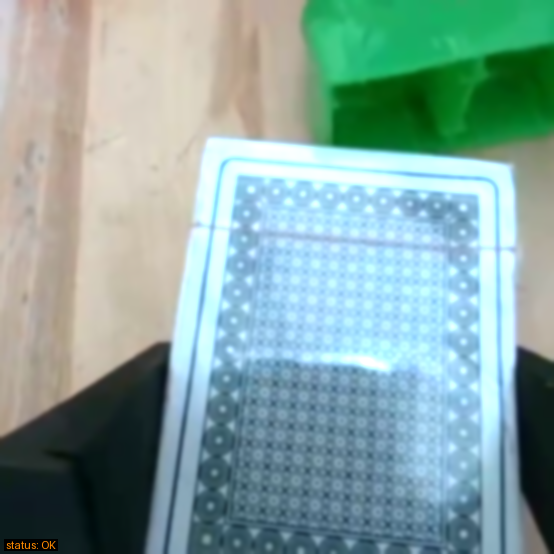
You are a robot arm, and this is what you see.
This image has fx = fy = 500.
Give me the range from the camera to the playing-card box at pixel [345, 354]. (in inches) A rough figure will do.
4 inches

